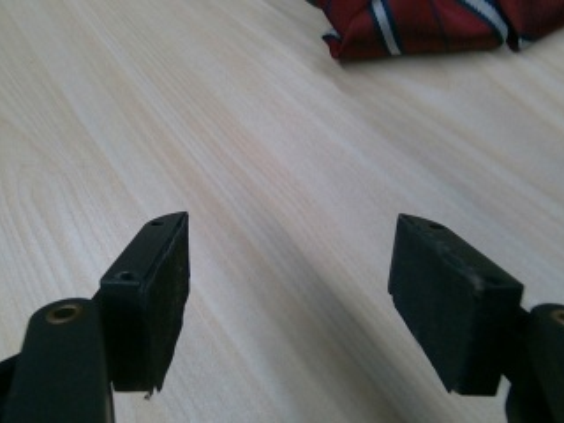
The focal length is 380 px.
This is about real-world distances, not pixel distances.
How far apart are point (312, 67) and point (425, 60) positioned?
0.048 metres

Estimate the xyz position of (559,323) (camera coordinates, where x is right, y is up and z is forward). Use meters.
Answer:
(0.045, -0.018, 0.066)

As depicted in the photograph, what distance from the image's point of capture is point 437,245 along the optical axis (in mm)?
83

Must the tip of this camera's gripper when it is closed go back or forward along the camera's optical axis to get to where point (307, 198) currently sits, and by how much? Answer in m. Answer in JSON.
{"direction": "forward", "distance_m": 0.042}

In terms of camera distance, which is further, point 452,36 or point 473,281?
point 452,36

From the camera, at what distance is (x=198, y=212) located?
159mm

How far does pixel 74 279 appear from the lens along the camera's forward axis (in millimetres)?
155

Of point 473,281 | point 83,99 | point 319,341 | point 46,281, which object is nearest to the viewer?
point 473,281

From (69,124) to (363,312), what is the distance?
16.3cm

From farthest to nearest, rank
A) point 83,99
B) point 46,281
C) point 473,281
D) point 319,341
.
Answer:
1. point 83,99
2. point 46,281
3. point 319,341
4. point 473,281

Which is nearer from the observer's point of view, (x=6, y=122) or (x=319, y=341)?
(x=319, y=341)

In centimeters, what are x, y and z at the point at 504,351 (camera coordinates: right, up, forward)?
(4.0, -2.5, 7.2)

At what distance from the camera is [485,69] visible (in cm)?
16.5

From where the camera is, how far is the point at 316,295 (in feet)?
0.466

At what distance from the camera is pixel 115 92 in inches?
7.33

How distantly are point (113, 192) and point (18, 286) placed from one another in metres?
0.057

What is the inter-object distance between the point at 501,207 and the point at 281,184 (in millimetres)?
82

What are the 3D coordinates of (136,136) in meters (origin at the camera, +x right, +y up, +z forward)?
(-0.069, 0.035, 0.176)

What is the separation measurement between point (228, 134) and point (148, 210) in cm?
4.8

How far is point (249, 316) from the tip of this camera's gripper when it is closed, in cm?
4.6

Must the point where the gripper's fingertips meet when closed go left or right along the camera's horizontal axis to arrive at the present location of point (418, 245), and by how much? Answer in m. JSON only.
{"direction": "right", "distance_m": 0.031}

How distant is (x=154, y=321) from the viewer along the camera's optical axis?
7.0 cm

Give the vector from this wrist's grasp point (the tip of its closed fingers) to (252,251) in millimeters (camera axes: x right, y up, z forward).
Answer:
(-12, -9, 38)

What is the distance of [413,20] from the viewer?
15.4 cm

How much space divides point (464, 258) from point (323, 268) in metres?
0.072

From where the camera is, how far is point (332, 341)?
13.6 centimetres
